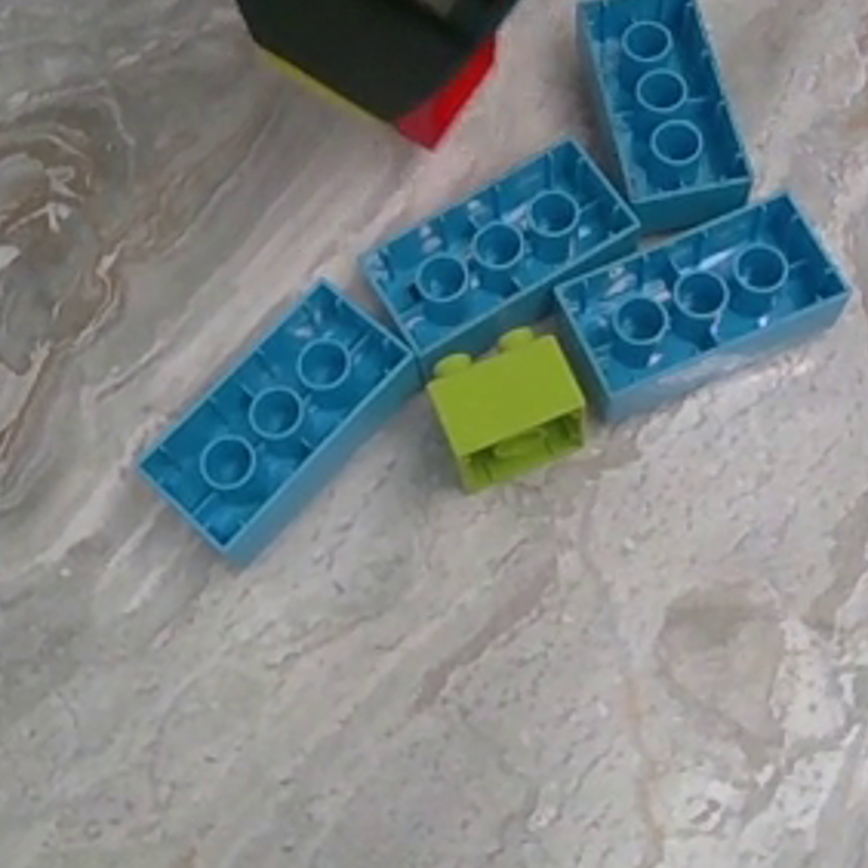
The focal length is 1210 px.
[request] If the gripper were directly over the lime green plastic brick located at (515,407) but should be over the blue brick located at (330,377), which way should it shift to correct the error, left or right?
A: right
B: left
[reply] B
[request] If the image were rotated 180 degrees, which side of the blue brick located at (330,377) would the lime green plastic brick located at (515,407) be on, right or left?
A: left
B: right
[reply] A
